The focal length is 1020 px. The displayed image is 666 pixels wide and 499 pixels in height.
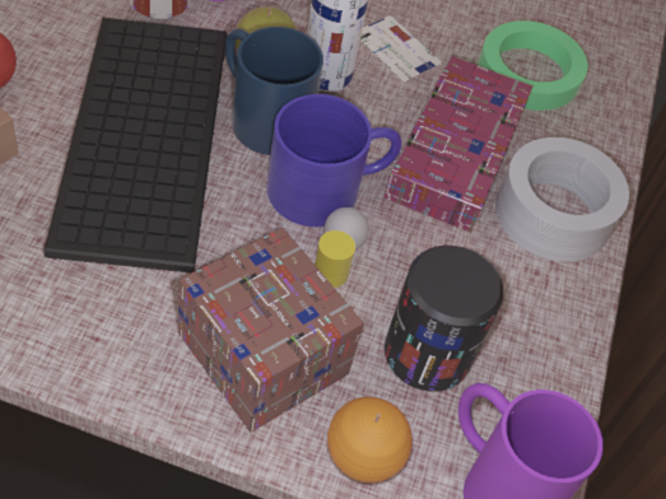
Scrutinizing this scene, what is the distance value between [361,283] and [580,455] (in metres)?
0.248

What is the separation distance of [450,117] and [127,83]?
1.028 feet

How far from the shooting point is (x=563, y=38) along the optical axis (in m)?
1.092

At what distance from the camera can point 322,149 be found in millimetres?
965

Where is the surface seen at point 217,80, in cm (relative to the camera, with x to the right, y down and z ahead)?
(-11.5, -16.7, 100.3)

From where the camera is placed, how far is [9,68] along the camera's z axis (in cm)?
95.0

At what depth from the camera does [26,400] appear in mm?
801

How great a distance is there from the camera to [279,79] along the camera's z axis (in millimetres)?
996

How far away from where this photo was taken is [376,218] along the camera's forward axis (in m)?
0.945

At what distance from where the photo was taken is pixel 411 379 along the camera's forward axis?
83.2 centimetres

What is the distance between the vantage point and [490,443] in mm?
731

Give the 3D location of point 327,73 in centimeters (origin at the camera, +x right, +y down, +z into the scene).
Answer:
(-0.5, -17.4, 100.7)

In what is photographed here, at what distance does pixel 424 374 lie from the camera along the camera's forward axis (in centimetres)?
82.0

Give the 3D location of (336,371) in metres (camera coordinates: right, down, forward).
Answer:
(0.003, 0.097, 0.818)

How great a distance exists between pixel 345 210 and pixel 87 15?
0.377 metres
